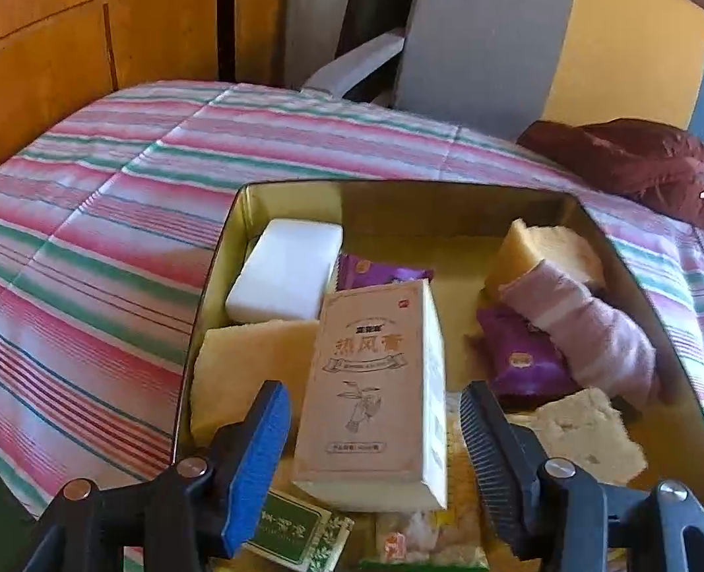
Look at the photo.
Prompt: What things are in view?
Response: Gold tin, printed boxes, sponge-like pieces, purple packets, white block, rolled cloth, striped cloth, gripper jaws.

Prompt: From the camera, how far is the gold tin at x=450, y=210?
Response: It's about 315 mm away.

Prompt: Am I right that the spot at pixel x=534, y=220 is closer to the camera than the carton at x=384, y=348, or not? Reply YES or NO.
Response: NO.

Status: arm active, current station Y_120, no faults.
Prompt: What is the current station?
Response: Y_120

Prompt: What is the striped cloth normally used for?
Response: It is normally used to cover a surface such as a table or bed.

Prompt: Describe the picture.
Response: A gripper reaches over an open gold tin of boxes, purple packets and yellowish pieces, set on a striped cloth.

Prompt: So how far is the carton at x=384, y=348 from the gold tin at x=450, y=210?
Response: Best guess: 183 mm.

